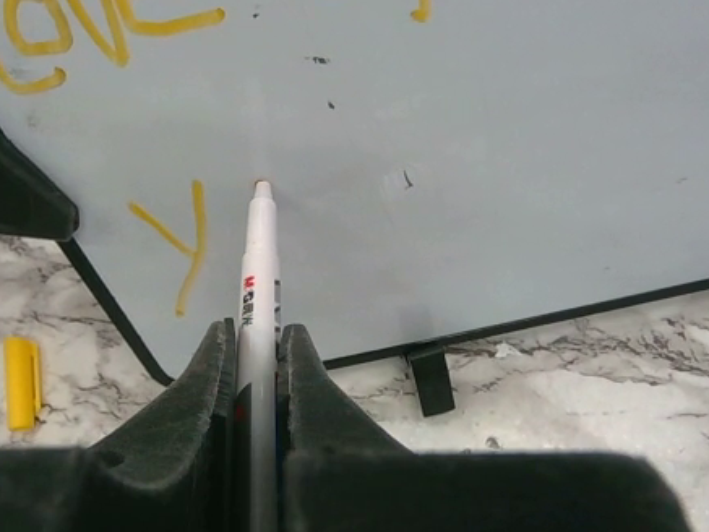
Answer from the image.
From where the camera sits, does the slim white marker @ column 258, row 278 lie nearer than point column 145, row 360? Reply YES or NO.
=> YES
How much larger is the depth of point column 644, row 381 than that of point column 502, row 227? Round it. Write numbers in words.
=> five centimetres
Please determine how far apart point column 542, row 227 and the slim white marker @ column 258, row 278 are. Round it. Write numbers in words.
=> eleven centimetres
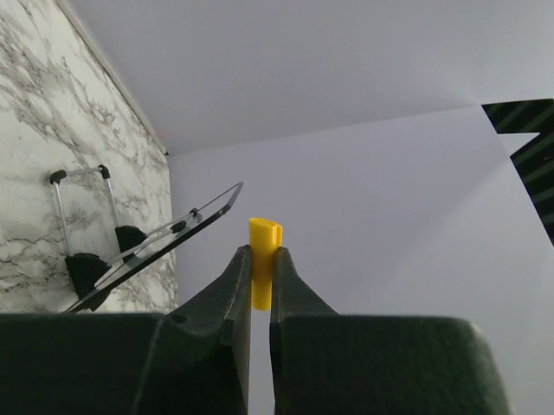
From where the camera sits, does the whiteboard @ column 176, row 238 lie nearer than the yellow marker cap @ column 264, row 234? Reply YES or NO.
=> NO
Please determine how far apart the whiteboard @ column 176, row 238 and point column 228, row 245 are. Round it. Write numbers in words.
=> fifty-eight centimetres
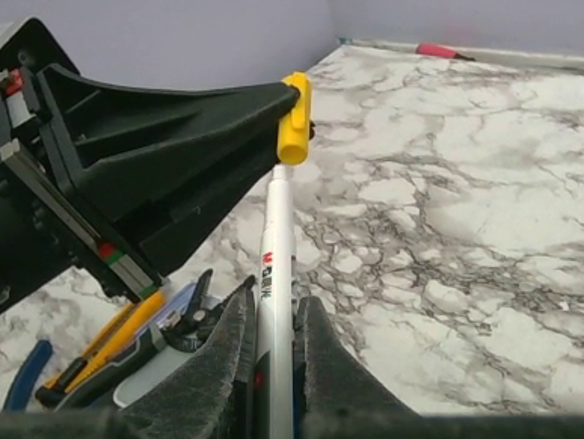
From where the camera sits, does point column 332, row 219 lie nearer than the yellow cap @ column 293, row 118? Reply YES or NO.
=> NO
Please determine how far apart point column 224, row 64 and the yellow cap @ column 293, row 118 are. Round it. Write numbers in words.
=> fifty-nine centimetres
